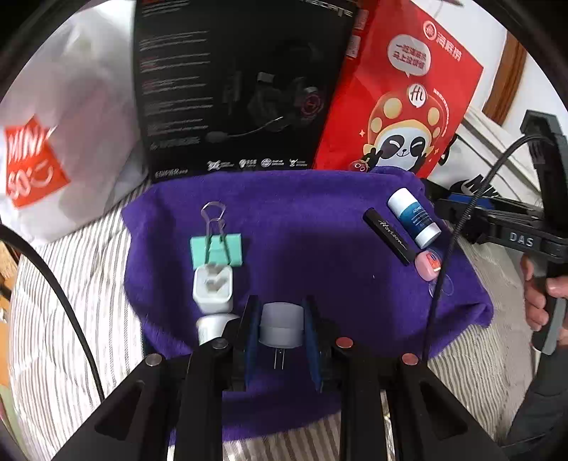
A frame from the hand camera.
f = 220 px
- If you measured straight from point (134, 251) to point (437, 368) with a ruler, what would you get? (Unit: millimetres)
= 294
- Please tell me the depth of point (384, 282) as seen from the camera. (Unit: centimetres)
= 19.6
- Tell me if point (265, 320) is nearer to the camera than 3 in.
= no
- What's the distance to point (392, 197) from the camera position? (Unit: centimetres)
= 24.5
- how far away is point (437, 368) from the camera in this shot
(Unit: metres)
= 0.151
